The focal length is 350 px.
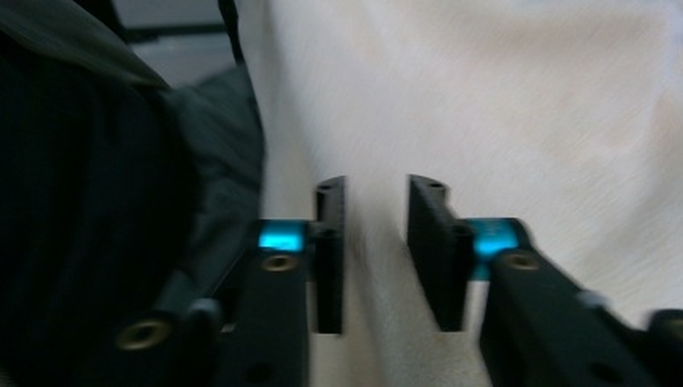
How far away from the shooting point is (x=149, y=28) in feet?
4.426

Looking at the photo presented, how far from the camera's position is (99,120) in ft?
0.822

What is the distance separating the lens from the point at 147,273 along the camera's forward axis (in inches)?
9.32

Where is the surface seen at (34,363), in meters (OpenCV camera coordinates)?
(-0.160, 0.089, 0.182)

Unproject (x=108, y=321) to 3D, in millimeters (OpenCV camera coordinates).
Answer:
(-142, 79, 213)

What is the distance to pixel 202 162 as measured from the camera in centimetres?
31.8

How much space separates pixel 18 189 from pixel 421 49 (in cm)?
24.1

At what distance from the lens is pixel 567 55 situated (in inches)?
8.02

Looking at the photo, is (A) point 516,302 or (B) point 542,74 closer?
(A) point 516,302

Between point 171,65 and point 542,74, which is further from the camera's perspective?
point 171,65

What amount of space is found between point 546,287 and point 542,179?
0.132m

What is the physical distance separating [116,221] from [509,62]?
0.256 m

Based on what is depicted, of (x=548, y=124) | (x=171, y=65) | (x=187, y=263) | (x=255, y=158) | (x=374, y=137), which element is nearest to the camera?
(x=374, y=137)

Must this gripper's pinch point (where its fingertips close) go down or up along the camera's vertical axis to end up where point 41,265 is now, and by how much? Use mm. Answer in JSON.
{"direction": "down", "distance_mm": 33}

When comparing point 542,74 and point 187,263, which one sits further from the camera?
point 187,263

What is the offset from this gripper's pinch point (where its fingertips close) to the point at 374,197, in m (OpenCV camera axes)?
(0.005, -0.005, 0.032)

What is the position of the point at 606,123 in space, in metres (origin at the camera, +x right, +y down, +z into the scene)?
(0.145, -0.038, 0.189)

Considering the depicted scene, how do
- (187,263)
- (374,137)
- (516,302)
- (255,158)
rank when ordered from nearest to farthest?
(516,302) → (374,137) → (187,263) → (255,158)

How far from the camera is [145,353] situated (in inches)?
1.96

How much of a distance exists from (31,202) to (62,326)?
72 mm

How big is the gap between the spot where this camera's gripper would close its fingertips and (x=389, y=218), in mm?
30

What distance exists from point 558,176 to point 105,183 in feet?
0.869

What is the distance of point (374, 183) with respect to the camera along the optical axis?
5.85 inches

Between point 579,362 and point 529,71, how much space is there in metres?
0.194

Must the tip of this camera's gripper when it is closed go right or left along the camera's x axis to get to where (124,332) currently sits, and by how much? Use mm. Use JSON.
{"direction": "left", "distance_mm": 41}

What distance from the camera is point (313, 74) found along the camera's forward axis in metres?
0.174

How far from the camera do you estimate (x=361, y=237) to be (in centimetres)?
13.4
